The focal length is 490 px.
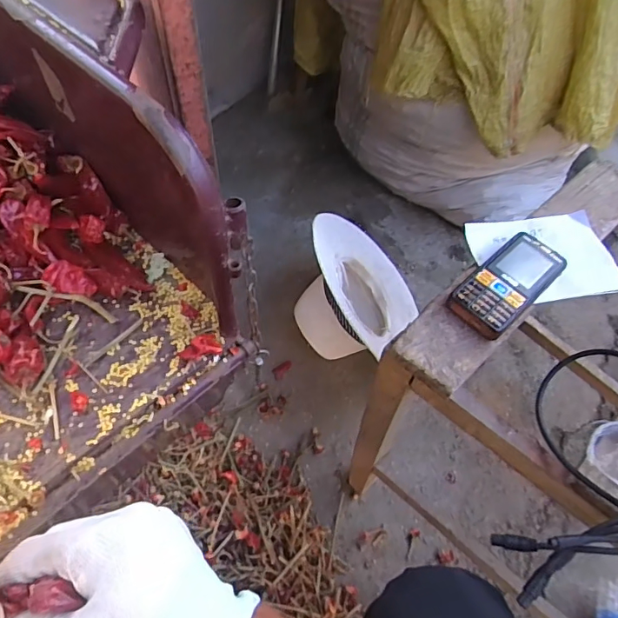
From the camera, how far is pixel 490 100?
79.9cm

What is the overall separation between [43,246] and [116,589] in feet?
1.235

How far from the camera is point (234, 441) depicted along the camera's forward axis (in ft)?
2.666

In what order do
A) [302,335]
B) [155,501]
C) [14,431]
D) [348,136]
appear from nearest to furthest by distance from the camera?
[14,431] < [155,501] < [302,335] < [348,136]

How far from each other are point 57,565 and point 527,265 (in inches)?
17.17

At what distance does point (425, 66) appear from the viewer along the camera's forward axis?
0.774 m

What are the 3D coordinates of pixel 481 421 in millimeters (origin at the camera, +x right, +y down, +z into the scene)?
(148, 97, 423)

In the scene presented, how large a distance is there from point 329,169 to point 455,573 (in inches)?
39.62

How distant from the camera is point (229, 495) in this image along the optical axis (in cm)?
71.2

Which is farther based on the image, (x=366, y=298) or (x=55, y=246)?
(x=366, y=298)

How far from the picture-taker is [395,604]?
0.351 meters

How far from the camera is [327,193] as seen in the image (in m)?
1.168

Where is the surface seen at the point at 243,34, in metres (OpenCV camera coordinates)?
(-0.160, -0.673, 1.212)

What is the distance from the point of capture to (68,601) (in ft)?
0.764

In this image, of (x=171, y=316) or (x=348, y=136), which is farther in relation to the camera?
(x=348, y=136)

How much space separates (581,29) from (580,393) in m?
0.584

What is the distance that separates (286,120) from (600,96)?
763 millimetres

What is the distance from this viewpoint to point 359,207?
1.132m

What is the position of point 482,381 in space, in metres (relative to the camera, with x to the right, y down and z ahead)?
(0.314, 0.131, 0.894)

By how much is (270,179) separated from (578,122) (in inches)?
25.94

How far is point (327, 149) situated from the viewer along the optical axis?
1.251 m

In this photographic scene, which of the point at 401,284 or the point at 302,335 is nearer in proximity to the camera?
the point at 302,335

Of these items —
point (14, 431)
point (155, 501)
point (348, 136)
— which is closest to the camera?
point (14, 431)
